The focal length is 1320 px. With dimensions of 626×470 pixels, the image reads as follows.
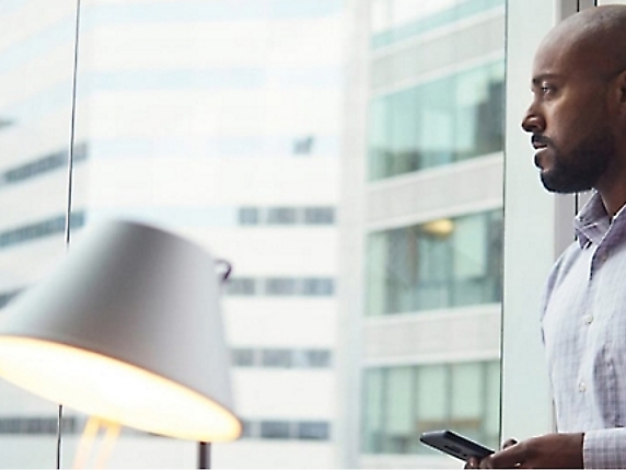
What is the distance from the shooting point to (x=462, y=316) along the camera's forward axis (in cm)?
270

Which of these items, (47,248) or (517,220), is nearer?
(47,248)

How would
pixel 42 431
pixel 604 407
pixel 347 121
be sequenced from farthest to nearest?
pixel 347 121 > pixel 42 431 > pixel 604 407

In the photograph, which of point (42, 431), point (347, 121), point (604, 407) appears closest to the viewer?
point (604, 407)

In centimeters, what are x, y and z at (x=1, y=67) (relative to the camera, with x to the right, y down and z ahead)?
(-53, -28, 227)

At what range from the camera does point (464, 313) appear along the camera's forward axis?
270cm

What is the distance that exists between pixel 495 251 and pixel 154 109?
0.76 metres

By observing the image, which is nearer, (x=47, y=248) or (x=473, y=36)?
(x=47, y=248)

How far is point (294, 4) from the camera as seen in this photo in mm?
2619

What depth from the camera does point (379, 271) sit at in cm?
267

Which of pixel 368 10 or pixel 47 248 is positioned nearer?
pixel 47 248

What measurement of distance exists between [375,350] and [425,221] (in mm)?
282

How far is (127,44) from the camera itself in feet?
7.86

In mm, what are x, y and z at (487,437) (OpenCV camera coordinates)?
(355, 412, 2672)

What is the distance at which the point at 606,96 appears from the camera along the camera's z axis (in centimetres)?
180

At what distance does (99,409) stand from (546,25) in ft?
4.46

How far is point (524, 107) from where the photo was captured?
2.65 metres

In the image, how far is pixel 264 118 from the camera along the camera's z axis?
2522 millimetres

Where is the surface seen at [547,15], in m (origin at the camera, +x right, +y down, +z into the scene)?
(0.47, -0.44, 2.61)

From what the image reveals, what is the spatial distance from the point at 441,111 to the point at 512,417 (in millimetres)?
643

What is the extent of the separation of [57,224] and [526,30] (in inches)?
40.6

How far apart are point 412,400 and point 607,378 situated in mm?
951

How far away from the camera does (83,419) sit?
7.36 ft
